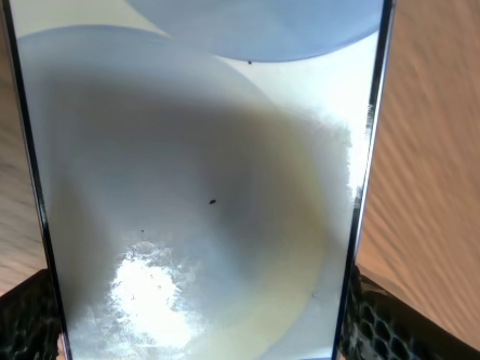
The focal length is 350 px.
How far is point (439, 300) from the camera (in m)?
0.217
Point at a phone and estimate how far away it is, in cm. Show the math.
Location: (199, 74)
Endpoints: (29, 165), (369, 165)
Span in pixels = 369 − 29 = 340 px
True span ≈ 7.5 cm
Depth = focal length × true span / span in pixels = 350 × 7.5 / 340 = 7.7 cm
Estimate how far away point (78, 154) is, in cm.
7.5
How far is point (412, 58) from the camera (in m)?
0.133
